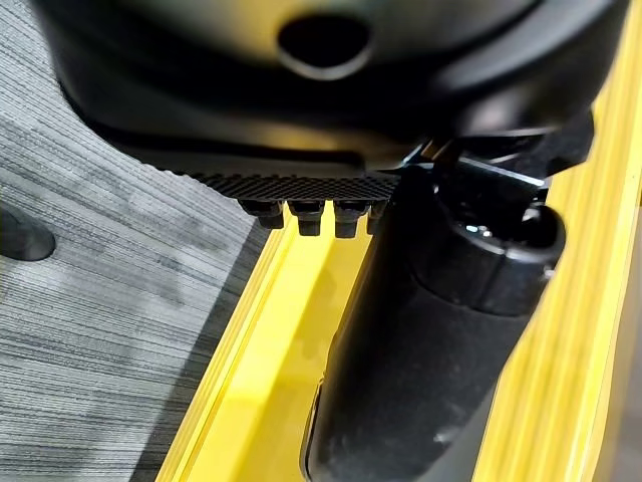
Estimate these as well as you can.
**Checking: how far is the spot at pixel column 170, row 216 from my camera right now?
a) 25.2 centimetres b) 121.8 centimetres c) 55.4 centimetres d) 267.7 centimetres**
c)

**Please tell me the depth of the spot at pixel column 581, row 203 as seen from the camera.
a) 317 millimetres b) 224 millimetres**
b)

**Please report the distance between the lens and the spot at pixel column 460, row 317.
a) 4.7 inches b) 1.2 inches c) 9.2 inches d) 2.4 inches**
d)

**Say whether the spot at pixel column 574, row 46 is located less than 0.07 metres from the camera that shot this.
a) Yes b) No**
a)

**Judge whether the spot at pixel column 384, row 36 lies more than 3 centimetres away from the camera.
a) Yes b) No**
a)

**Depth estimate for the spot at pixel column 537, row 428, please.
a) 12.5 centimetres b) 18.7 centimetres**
b)

